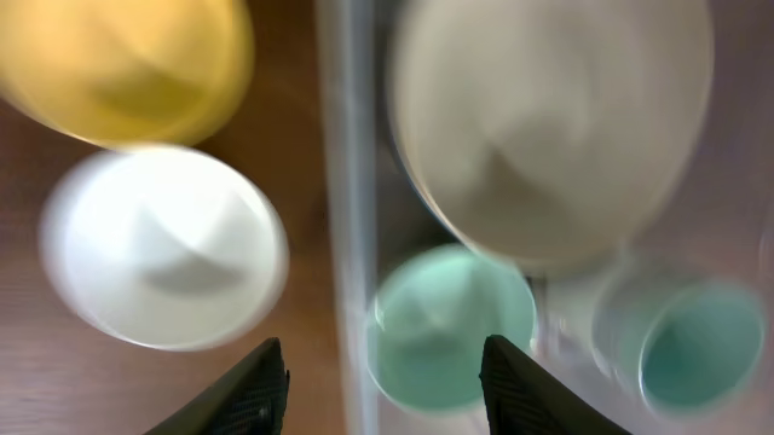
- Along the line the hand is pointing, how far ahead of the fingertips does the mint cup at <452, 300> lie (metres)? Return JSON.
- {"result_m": 0.179}
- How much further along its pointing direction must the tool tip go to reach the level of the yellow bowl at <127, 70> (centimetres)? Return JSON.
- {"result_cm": 18.0}
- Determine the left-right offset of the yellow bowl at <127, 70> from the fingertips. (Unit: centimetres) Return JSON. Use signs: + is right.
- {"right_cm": -15.8}
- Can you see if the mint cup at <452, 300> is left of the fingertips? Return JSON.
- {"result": false}
